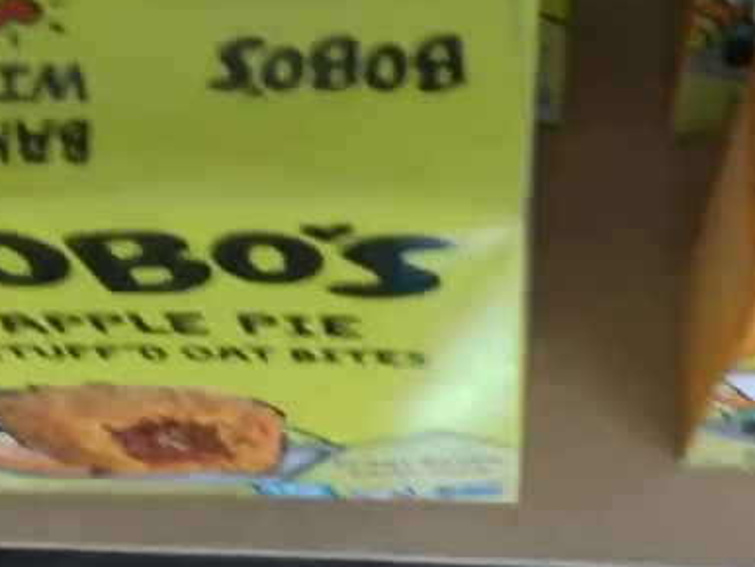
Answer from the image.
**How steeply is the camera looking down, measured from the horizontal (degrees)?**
About 66 degrees

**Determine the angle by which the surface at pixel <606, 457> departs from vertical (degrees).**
About 90 degrees

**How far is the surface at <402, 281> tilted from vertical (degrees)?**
About 5 degrees

